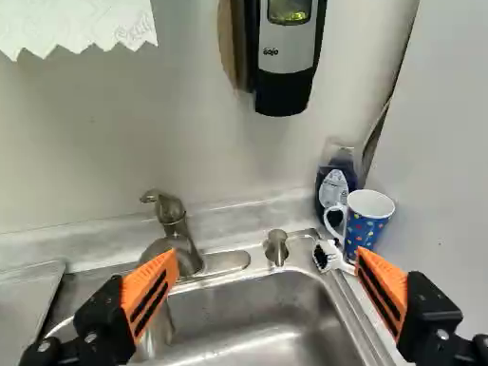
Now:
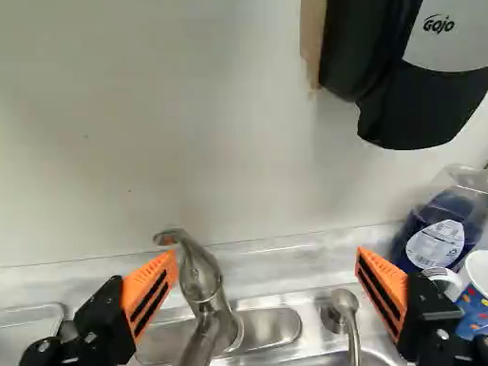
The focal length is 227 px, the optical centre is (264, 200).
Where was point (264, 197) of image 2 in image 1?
[215, 164]
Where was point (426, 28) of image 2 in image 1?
[265, 53]
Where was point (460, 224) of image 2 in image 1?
[341, 171]
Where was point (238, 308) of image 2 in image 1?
[205, 253]
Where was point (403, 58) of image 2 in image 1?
[259, 67]
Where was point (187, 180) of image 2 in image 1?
[159, 152]
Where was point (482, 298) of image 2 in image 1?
[354, 214]
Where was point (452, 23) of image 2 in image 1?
[277, 50]
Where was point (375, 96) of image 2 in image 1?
[255, 87]
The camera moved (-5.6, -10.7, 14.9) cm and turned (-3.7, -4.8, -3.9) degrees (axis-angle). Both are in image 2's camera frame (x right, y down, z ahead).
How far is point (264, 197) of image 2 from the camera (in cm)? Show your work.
Match in image 1: (215, 164)
Lens distortion: small
Corrected for the turn = (215, 164) rotated by (3.7, 4.8, 3.9) degrees = (237, 147)
Shift in y = 147 − 197 = -50 px
Pixels from centre = 147 − 200 = -53 px
Depth = (focal length × move down − pixels from centre × move ahead) / shift = (227 × (-10.7) − (-53) × 14.9) / (-50) = (-2428.9 − (-789.7)) / (-50) = -1639.2 / (-50) = 32.8 cm
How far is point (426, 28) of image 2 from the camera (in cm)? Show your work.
Match in image 1: (265, 53)
Lens distortion: small
Corrected for the turn = (265, 53) rotated by (3.7, 4.8, 3.9) degrees = (296, 31)
Shift in x = 296 − 426 = -130 px
Pixels from centre = 296 − 264 = 32 px
Depth = (focal length × move right − pixels from centre × move ahead) / shift = (227 × (-5.6) − 32 × 14.9) / (-130) = (-1271.2 − 476.8) / (-130) = -1748 / (-130) = 13.4 cm
